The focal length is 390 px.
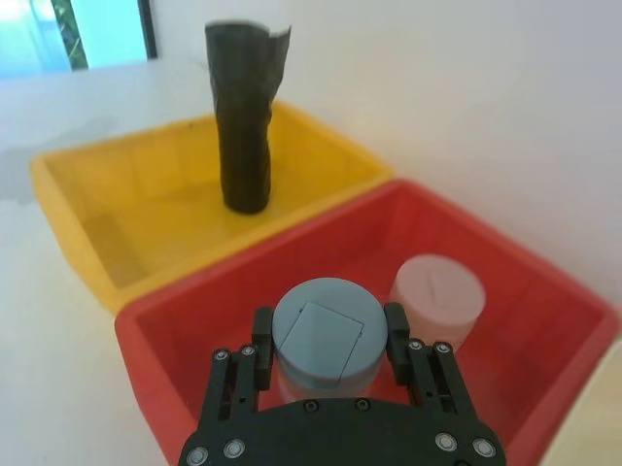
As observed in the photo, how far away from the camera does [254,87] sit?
0.288 m

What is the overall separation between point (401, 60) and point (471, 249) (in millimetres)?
194

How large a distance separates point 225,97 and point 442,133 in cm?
20.2

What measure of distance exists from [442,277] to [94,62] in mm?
1421

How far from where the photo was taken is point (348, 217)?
291 mm

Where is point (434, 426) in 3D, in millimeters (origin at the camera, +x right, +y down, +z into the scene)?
(34, 53, 103)

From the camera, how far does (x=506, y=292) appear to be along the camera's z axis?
0.279 m

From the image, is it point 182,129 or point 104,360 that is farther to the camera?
point 182,129

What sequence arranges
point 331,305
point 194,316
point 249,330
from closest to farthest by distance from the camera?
point 331,305 < point 194,316 < point 249,330

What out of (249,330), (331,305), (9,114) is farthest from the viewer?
(9,114)

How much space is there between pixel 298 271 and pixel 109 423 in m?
0.152

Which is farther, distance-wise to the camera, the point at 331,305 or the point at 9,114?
the point at 9,114

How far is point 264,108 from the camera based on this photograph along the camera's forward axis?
1.004 feet

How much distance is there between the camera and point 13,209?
0.355m

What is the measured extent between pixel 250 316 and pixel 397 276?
0.367 ft

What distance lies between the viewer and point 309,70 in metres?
0.459

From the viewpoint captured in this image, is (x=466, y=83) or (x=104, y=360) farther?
(x=466, y=83)

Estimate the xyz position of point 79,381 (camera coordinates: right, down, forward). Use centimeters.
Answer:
(-14.8, 9.5, 24.3)

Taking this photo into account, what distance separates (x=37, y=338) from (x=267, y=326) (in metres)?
0.203

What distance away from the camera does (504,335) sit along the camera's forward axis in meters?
0.290

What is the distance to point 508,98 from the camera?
30.6cm

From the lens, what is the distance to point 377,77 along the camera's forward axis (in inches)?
15.39

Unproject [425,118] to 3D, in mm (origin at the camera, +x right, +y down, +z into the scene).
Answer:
(110, -110, 370)
